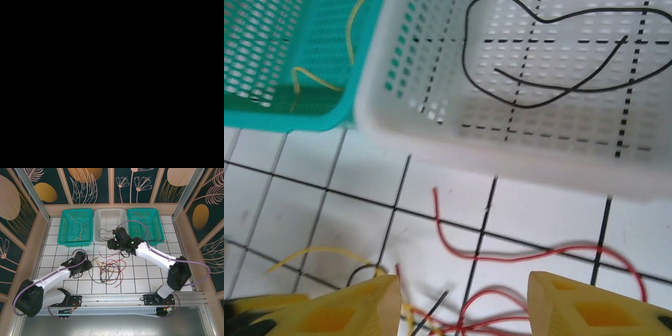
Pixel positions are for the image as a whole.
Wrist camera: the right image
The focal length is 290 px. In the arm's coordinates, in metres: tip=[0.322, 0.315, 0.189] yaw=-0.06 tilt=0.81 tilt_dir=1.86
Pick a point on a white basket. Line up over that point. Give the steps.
White basket: pixel (553, 159)
Where the gripper would land: (530, 273)
Gap right in the image: about 0.031 m
Gap up in the image: about 0.064 m
Image right, in the arm's axes = (cos(yaw), sin(yaw)) = (cos(-0.06), sin(-0.06)) = (0.998, -0.060)
Image up, in the arm's axes = (-sin(yaw), cos(yaw)) = (0.060, 0.998)
Move = gap right * image right + gap up * image up = 0.031 * (0.998, -0.060) + 0.064 * (0.060, 0.998) = (0.035, 0.062) m
Target = tip + move = (0.322, 0.315) + (0.035, 0.062) = (0.357, 0.377) m
Distance to move = sqrt(0.035^2 + 0.062^2) = 0.071 m
Lined up to begin with (within 0.02 m)? 0.071 >= 0.02, so no
